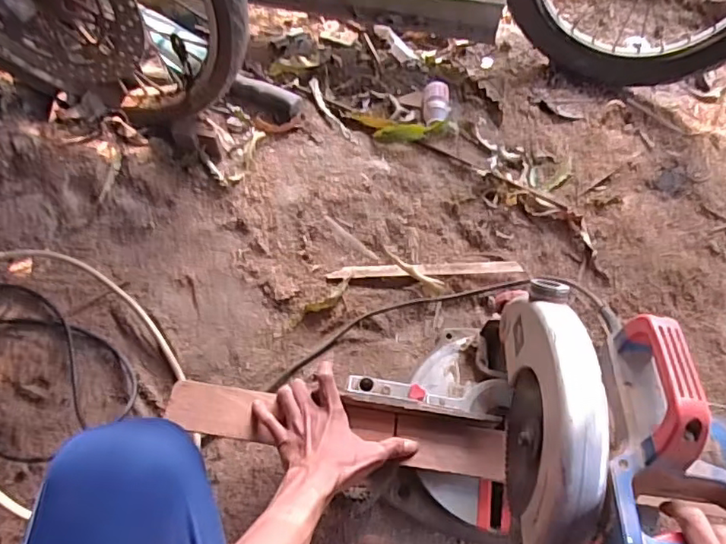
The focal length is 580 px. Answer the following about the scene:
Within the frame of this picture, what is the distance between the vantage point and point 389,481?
647mm

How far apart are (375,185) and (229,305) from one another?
268 millimetres

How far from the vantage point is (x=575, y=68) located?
3.231ft

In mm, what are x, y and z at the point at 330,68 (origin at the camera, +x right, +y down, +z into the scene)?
(-53, -332, 945)

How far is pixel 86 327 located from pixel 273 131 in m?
0.388

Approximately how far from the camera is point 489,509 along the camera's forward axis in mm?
632

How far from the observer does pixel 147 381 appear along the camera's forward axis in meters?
0.712

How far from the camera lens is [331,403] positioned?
62.6cm

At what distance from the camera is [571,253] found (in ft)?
2.691

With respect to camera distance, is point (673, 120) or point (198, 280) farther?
point (673, 120)

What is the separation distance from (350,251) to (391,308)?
0.324ft

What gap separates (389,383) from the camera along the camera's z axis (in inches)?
26.55

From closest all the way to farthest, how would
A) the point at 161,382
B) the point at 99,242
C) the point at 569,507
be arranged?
the point at 569,507 < the point at 161,382 < the point at 99,242

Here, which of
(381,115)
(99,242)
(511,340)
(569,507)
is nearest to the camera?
(569,507)

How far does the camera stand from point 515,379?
1.964 ft

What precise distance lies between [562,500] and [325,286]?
0.421 m

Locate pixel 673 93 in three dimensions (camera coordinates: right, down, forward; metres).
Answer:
(0.539, -0.309, 0.996)

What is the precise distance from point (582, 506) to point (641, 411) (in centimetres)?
10.5

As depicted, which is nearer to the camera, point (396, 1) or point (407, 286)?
point (407, 286)

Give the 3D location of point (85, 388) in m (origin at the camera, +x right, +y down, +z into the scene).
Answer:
(-0.337, 0.142, 0.705)

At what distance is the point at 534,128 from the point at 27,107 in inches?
30.90

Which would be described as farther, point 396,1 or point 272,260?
point 396,1

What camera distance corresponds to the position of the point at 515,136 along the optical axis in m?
0.907
